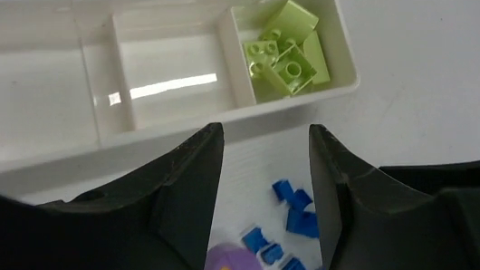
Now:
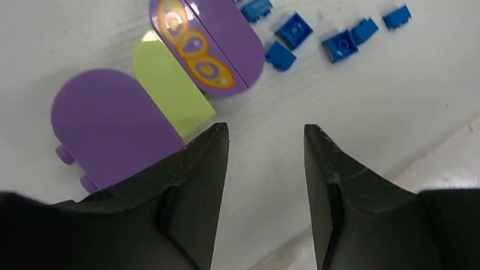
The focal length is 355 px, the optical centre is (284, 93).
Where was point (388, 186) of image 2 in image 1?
on the gripper
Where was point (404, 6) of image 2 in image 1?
hidden
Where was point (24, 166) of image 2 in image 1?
out of view
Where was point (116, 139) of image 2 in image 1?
out of view
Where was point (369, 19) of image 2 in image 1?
hidden
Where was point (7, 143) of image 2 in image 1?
out of view
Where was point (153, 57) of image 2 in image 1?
out of view
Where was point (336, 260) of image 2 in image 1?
on the gripper
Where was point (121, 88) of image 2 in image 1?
out of view
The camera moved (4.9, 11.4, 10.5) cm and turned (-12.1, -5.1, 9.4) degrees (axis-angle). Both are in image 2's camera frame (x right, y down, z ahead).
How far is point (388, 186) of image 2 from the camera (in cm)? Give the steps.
Match in image 1: it moves with the camera, so can't triangulate
Estimated depth ≈ 8.3 cm
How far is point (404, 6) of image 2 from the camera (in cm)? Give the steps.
Match in image 1: hidden, so can't triangulate
Estimated depth ≈ 23.4 cm
